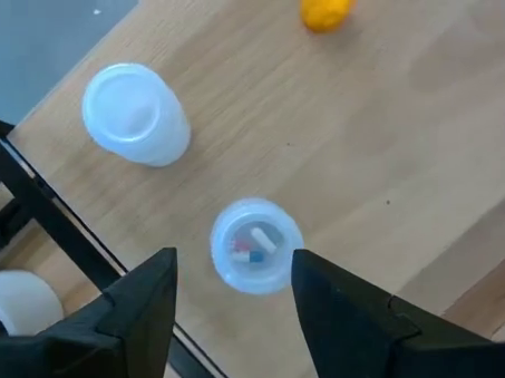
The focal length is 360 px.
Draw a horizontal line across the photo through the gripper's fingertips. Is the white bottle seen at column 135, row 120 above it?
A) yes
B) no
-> A
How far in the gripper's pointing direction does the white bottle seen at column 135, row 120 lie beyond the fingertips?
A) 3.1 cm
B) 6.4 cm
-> A
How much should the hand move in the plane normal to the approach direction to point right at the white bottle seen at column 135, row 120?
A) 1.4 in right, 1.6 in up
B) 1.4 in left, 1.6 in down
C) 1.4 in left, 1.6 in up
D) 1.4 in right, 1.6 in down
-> C
